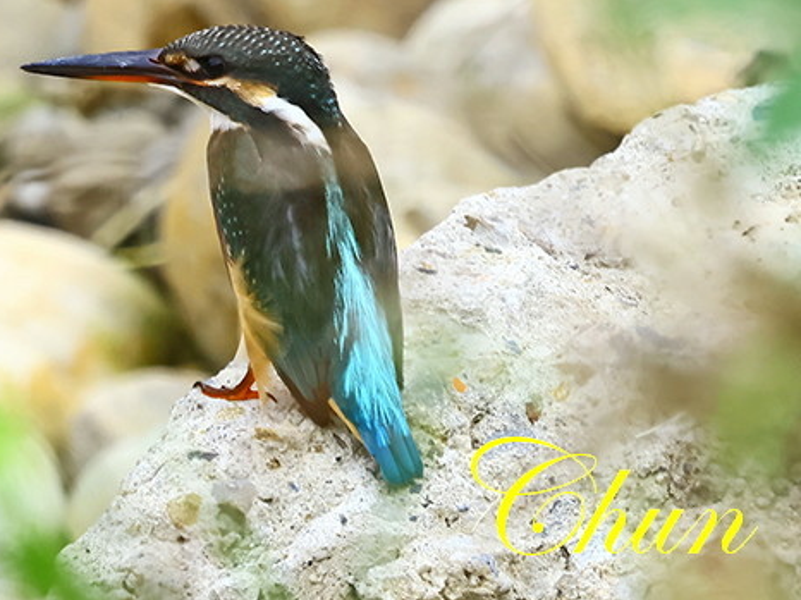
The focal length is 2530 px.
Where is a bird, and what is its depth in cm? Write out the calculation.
Pixel: (291, 226)
Edges: (205, 30), (404, 483)
Size in pixels = √((404 − 205)² + (483 − 30)²) = 495 px
Physical size ≈ 12.5 cm
Distance from the camera = focal length × physical size / size in pixels = 2530 × 12.5 / 495 = 63.9 cm
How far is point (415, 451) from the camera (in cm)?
62.4
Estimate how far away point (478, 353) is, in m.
0.658
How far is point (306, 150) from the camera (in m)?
0.636
